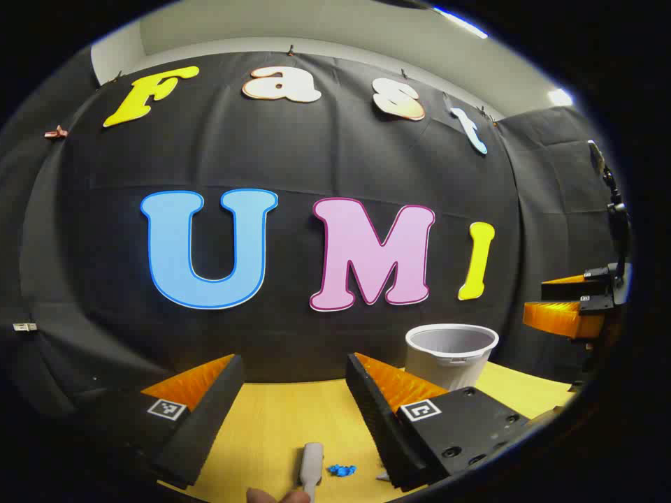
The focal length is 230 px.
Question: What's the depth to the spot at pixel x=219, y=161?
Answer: approximately 43.7 cm

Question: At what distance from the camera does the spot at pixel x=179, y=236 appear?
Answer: approximately 40.0 cm

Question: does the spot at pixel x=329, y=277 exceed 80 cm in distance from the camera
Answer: no

